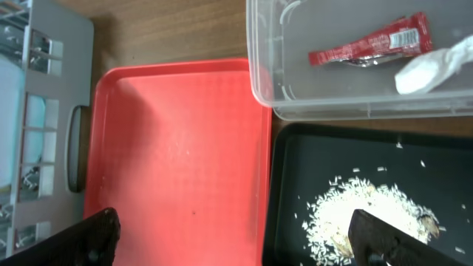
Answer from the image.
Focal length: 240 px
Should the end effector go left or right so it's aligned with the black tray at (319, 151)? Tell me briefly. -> From what I can see, right.
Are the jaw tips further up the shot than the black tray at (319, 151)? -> No.
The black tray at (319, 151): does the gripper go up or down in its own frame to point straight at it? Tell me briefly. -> It's down in the gripper's frame.
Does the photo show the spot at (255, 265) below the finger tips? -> Yes.
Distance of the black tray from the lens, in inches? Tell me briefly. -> About 11.9in from the camera.
